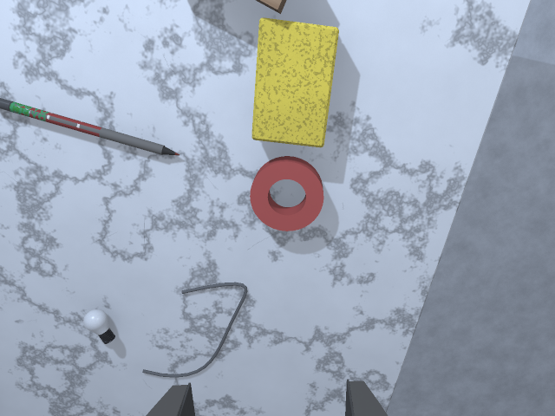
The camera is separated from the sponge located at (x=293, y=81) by 0.30 metres.
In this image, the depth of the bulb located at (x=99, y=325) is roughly 0.40 metres.
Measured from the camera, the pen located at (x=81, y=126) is 0.34 metres away.
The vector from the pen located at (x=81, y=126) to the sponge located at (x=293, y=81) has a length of 0.18 metres.
